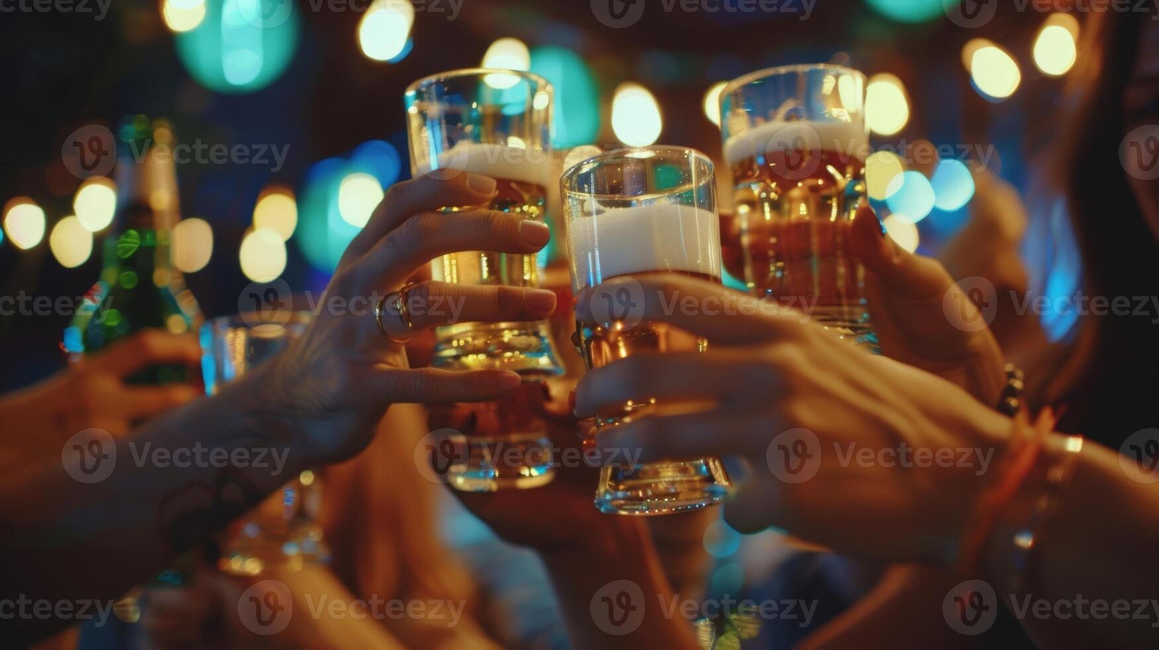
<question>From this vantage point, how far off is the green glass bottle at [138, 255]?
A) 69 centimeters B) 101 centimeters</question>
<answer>A) 69 centimeters</answer>
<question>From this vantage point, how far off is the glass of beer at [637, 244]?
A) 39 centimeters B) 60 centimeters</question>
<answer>A) 39 centimeters</answer>
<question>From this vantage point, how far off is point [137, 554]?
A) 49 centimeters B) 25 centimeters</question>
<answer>A) 49 centimeters</answer>
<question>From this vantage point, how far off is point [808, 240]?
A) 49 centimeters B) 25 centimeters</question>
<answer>A) 49 centimeters</answer>
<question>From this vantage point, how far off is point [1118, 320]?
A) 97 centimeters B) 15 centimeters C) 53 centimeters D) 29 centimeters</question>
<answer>C) 53 centimeters</answer>
